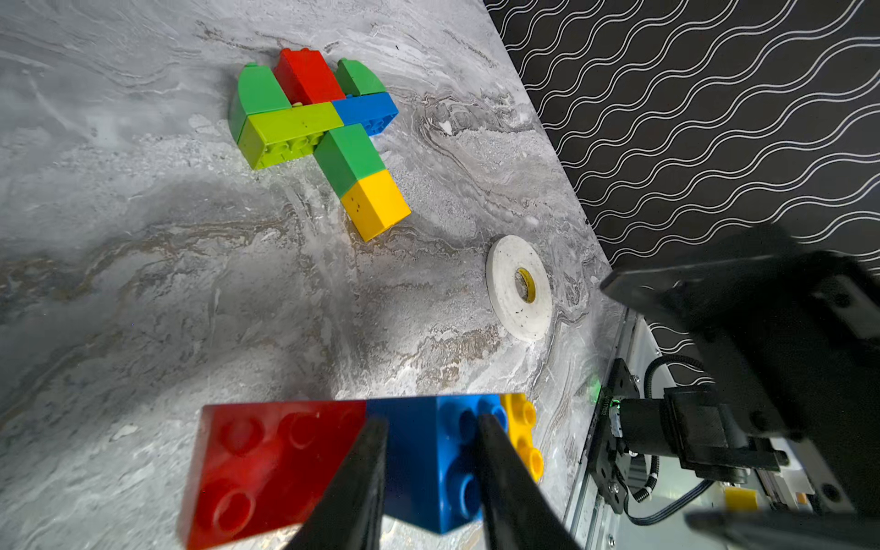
Question: Give me the range from the camera to the white disc at x=524, y=316.
(a) 360.6 cm
(b) 164.8 cm
(c) 75.3 cm
(d) 34.4 cm
Answer: d

Question: Tell me the distance between the multicoloured lego assembly at x=300, y=109 and the yellow brick at x=374, y=203.
(a) 4.1 cm
(b) 7.3 cm
Answer: b

Question: the yellow brick at x=374, y=203, width
(a) 4.2 cm
(b) 1.2 cm
(c) 2.3 cm
(d) 0.7 cm
Answer: a

